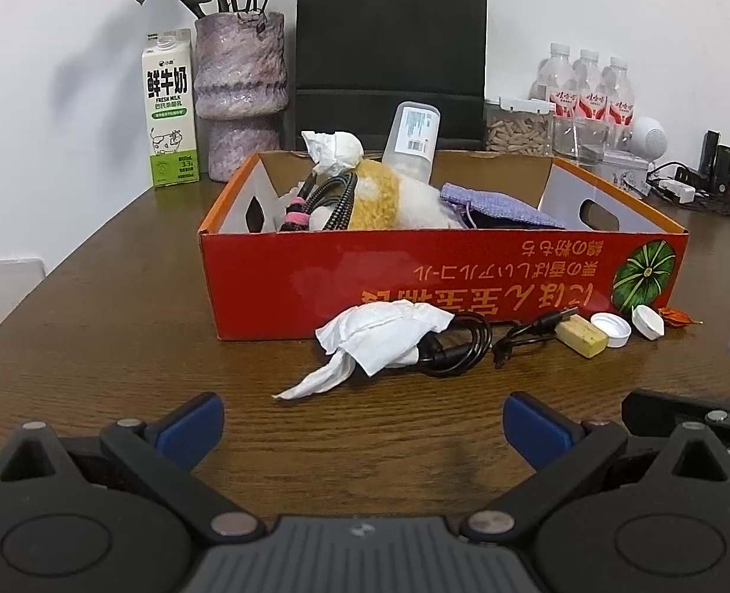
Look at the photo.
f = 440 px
**Which of the crumpled white tissue seen at [377, 338] and the red cardboard box seen at [427, 282] is at the greater distance from the camera?
A. the red cardboard box B. the crumpled white tissue**
A.

**What's the camera depth reading for the plush toy seen at [385, 200]?
A. 0.512 metres B. 0.323 metres**
B.

**Would you say pixel [237, 87] or the purple pouch seen at [491, 206] is farther from the camera?
A. the purple pouch seen at [491, 206] B. pixel [237, 87]**
B.

**Please determine whether the wooden table seen at [103, 271] is closer to the camera than pixel [450, 350].
A. No B. Yes**
A.

**Along the viewing direction, how far away is pixel [192, 241]?
A. 0.402 metres B. 0.655 metres**
A.

**As seen in the photo, which lies farther from the camera: pixel [106, 153] or pixel [499, 338]?
A. pixel [499, 338] B. pixel [106, 153]**
B.

**Judging from the image, how far is the crumpled white tissue seen at [377, 338] from pixel [234, 415]?
A. 0.082 metres B. 0.039 metres**
A.

**What's the depth to pixel [234, 415]?
A. 0.209 metres B. 0.379 metres**
A.

